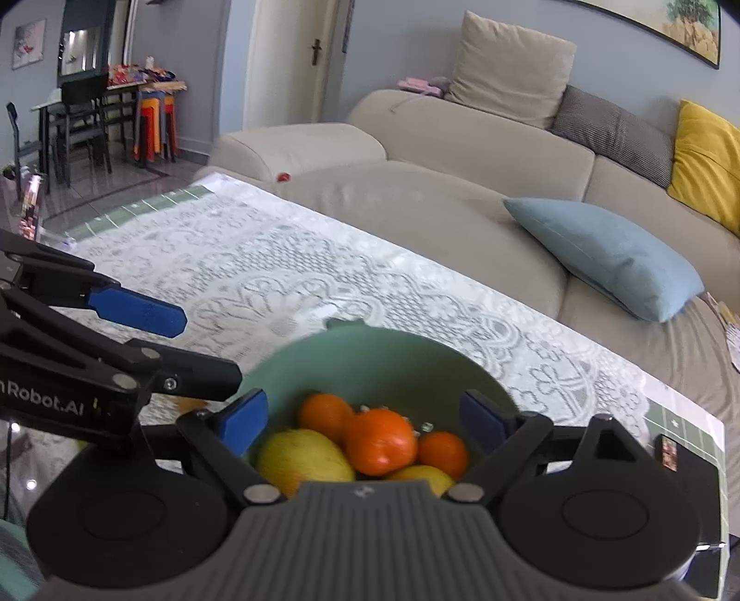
The z-distance from the camera to the point at (161, 48) is 197.0 cm.
The z-distance from the camera to the point at (151, 389) is 9.9 cm.
The z-distance from the camera to the point at (128, 173) is 212.2 cm.
The z-distance from the camera to the point at (650, 290) is 45.9 cm.
The z-distance from the camera to the point at (352, 180) is 83.9 cm.
The z-distance from the camera to the point at (550, 458) is 7.3 cm.
Along the camera's viewing axis, the point at (615, 150) is 86.7 cm out.
The vector from the point at (615, 150) to the point at (550, 458) has a length of 128.3 cm.
